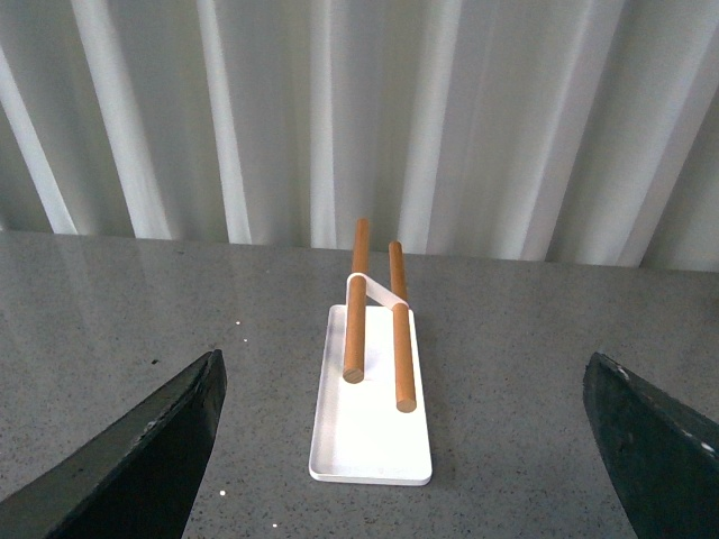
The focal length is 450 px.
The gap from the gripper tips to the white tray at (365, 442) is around 0.327 metres.
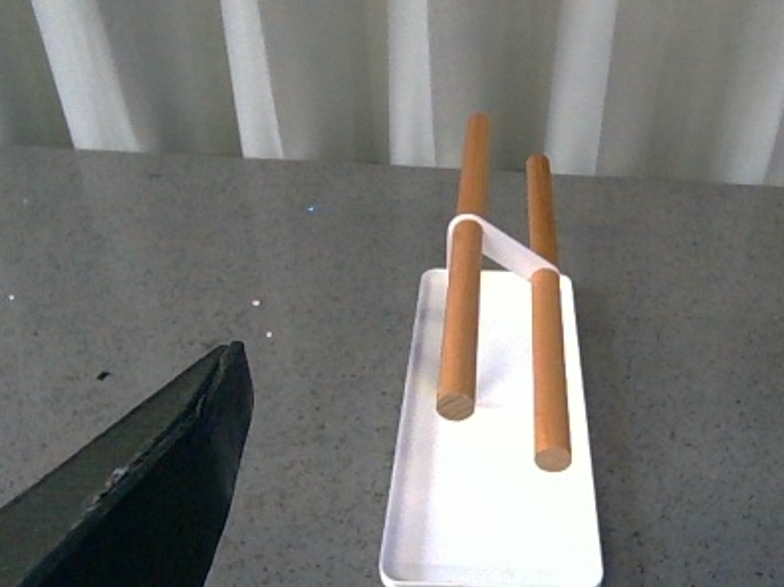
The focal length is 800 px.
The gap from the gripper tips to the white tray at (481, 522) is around 0.319 metres.
